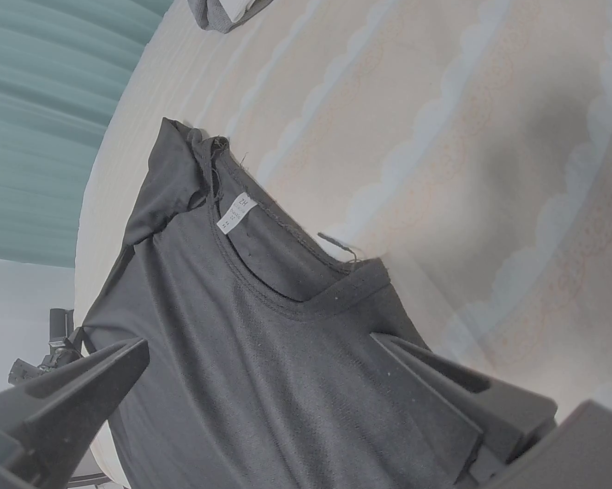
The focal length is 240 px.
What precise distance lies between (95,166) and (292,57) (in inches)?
50.28

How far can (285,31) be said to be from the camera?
0.170 meters

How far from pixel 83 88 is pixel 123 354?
1656 mm

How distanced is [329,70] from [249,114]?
0.079 meters

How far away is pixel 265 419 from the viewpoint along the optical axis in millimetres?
138

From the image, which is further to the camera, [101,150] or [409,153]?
[101,150]

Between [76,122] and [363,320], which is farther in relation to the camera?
[76,122]

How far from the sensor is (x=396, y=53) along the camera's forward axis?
116 mm

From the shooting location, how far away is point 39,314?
4.165 feet

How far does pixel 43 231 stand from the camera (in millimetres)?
1246

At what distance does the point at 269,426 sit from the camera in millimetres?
136

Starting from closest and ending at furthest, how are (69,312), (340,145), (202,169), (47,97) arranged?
(340,145) < (202,169) < (47,97) < (69,312)

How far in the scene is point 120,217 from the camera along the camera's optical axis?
0.376 metres

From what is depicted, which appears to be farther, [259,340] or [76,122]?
[76,122]

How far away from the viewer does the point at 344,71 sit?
0.136 meters

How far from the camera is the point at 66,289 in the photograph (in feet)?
5.179

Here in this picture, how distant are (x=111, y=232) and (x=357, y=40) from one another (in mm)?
552

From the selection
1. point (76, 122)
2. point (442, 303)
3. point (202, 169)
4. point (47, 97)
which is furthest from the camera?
point (76, 122)

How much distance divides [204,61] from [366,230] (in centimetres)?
32.9

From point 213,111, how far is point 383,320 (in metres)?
0.247

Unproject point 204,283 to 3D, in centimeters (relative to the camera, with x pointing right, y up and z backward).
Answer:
(-8.5, -3.5, -19.1)

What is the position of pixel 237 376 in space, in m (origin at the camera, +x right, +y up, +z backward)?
(-0.046, -0.098, -0.159)

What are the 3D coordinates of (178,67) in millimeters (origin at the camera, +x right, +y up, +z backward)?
(-217, 321, -319)
